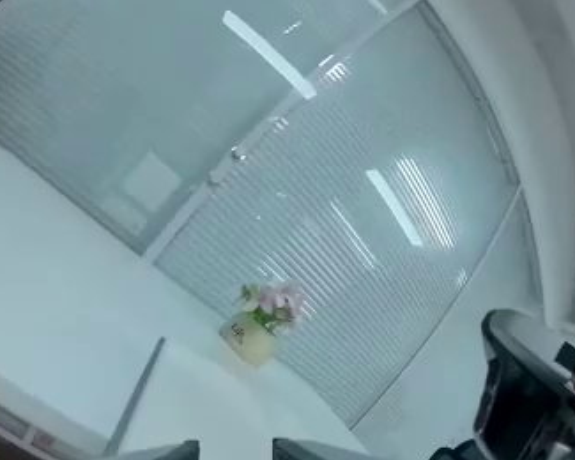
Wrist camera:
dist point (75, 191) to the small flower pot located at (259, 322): 22.7in.
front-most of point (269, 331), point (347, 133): Point (269, 331).
